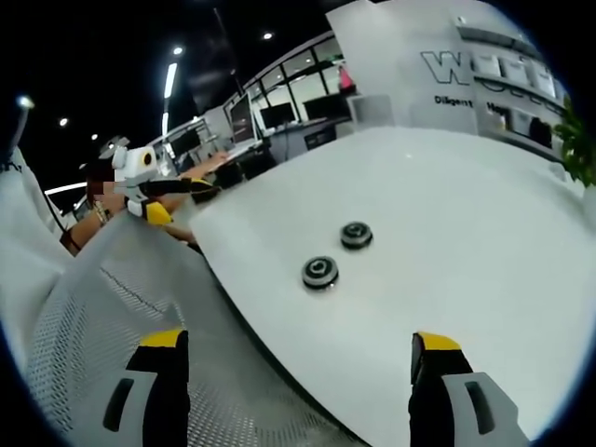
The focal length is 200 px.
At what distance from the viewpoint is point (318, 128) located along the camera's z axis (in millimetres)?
2102

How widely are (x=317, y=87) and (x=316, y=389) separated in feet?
13.754

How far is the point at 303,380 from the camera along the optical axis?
140 millimetres

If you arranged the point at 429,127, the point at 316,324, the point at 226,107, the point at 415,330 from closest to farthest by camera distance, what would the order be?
1. the point at 415,330
2. the point at 316,324
3. the point at 429,127
4. the point at 226,107

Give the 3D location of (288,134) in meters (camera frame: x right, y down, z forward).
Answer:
(-0.147, -1.268, 2.158)

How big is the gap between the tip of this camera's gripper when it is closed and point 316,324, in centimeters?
6.6

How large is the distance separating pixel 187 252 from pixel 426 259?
38.8 centimetres

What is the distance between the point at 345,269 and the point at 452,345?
0.169m

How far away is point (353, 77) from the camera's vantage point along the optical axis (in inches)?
73.49

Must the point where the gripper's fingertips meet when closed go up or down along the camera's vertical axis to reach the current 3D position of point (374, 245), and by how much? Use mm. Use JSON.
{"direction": "up", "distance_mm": 53}

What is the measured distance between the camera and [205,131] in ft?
14.172

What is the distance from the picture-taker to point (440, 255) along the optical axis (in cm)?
19.7

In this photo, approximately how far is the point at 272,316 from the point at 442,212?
295mm

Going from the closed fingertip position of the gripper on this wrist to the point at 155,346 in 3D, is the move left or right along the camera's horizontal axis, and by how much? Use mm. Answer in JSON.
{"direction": "left", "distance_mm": 75}

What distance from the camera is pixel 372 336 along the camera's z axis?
0.156m

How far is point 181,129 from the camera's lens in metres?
4.088

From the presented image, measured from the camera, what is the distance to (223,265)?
0.313 meters

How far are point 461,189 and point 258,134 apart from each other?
0.808 meters

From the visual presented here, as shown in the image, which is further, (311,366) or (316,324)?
(316,324)

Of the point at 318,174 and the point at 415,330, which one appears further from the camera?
the point at 318,174

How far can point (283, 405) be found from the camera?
0.415 ft

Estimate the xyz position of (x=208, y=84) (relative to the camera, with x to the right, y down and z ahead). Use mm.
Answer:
(-417, -698, 611)

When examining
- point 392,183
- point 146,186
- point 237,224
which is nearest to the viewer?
point 146,186

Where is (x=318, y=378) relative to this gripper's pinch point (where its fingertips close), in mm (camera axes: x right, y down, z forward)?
(12, 59, 13)

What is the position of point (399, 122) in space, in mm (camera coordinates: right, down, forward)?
(1257, -1480, 1956)

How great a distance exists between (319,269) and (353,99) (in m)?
1.855

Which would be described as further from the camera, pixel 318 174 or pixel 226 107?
pixel 226 107
